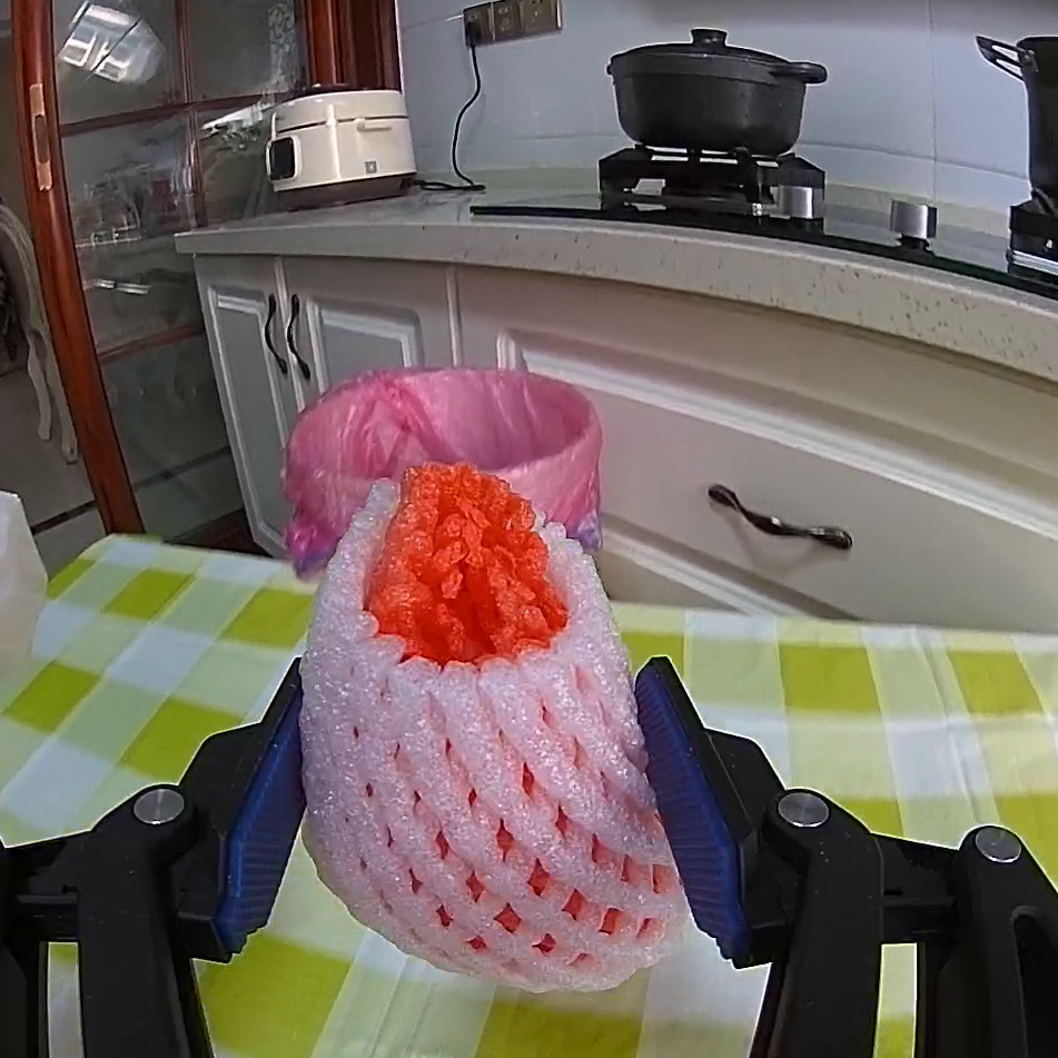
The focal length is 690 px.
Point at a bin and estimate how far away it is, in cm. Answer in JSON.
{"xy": [477, 429], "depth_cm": 62.6}
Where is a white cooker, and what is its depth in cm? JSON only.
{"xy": [344, 146], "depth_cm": 111.2}
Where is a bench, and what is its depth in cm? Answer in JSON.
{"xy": [978, 774], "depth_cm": 25.8}
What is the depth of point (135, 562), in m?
0.492
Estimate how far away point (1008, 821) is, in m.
0.230
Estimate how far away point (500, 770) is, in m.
0.086
